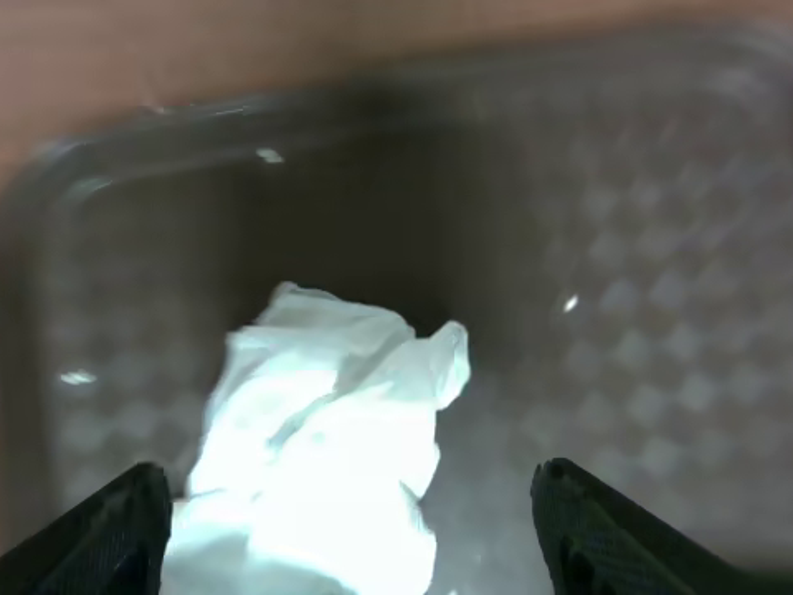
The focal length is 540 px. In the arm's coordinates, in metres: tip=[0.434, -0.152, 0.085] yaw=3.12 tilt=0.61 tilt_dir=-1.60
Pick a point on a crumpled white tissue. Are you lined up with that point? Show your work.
Crumpled white tissue: at (334, 412)
Spot straight below the gripper: (347, 448)
Error right in the image ~ -0.004 m
Error up in the image ~ 0.010 m
Image right, in the arm's axes = (cos(yaw), sin(yaw)) = (cos(3.12), sin(3.12)) = (-1.000, 0.022)
Image up, in the arm's axes = (-sin(yaw), cos(yaw)) = (-0.022, -1.000)
Move = error right * image right + error up * image up = -0.004 * (-1.000, 0.022) + 0.010 * (-0.022, -1.000) = (0.004, -0.010) m
Target = tip + move = (0.434, -0.152) + (0.004, -0.010) = (0.438, -0.162) m
Distance to move = sqrt(0.004**2 + (-0.010)**2) = 0.011 m
Lined up (within 0.02 m)? 0.011 < 0.02, so yes
